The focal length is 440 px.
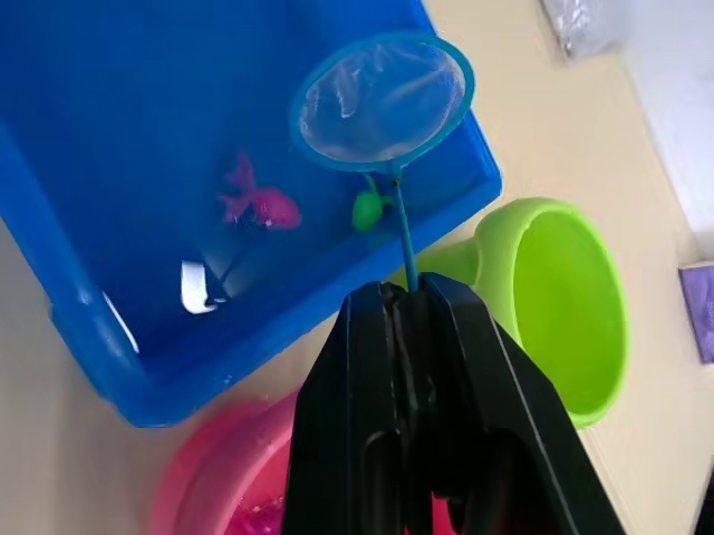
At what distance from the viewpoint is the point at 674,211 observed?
0.601 m

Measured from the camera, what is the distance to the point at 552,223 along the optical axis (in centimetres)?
24.2

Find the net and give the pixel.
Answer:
(384, 99)

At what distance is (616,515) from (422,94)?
157 millimetres

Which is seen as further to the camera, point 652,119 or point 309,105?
point 652,119

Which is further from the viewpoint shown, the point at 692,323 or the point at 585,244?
the point at 692,323

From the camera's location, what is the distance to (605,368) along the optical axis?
9.53 inches

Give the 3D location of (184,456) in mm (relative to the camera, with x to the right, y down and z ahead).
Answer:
(-65, 73, 164)

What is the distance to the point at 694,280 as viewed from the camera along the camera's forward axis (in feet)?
1.937

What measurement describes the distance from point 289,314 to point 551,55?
0.429 metres

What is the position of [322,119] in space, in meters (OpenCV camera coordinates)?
(-0.015, -0.062, 0.189)

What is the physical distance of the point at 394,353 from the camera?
0.067 metres

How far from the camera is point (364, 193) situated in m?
0.232

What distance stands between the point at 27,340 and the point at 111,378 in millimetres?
30

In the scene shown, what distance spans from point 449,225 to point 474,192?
2.4 centimetres

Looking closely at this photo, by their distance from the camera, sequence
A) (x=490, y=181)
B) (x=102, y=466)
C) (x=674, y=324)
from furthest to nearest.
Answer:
(x=674, y=324), (x=490, y=181), (x=102, y=466)

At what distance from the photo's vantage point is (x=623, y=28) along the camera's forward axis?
0.547 m

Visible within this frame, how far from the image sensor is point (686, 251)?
1.980 ft
